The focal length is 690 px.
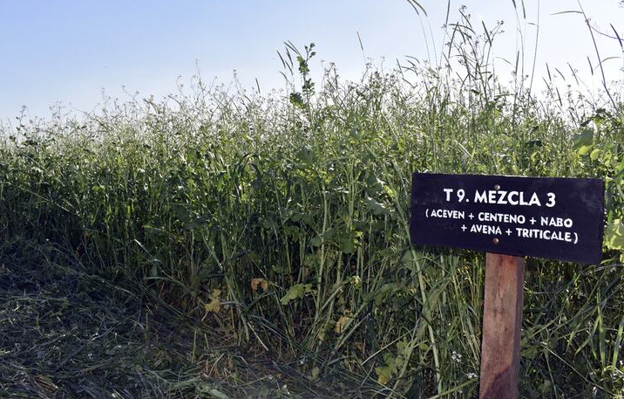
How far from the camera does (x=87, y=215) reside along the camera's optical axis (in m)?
4.54

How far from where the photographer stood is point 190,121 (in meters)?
4.71

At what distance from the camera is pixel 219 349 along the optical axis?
347 centimetres

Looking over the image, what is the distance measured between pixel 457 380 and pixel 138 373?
1.46m

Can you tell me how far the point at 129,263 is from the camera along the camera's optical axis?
13.8 feet

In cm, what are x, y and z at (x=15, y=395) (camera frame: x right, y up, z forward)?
(-130, -86, 300)

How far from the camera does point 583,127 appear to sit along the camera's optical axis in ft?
11.7

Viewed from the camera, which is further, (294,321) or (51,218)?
(51,218)

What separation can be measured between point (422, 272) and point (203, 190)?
4.44 feet

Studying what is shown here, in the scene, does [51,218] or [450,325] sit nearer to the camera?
[450,325]

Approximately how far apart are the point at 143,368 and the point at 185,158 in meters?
1.34

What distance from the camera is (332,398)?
3110 mm

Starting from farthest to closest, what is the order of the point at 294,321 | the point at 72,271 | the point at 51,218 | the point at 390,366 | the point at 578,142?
1. the point at 51,218
2. the point at 72,271
3. the point at 294,321
4. the point at 390,366
5. the point at 578,142

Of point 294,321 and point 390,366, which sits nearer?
point 390,366

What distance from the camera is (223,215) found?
361cm

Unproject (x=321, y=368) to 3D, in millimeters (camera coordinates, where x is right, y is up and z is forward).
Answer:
(45, -821, 3335)

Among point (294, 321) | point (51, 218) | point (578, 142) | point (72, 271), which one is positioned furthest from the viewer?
point (51, 218)

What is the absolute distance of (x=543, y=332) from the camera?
305 centimetres

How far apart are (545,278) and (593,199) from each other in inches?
34.5

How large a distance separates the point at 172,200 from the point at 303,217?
104cm

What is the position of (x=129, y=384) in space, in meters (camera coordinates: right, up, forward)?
(-0.83, -0.84, 3.11)

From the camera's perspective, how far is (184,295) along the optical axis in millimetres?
3786

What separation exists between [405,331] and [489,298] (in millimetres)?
695
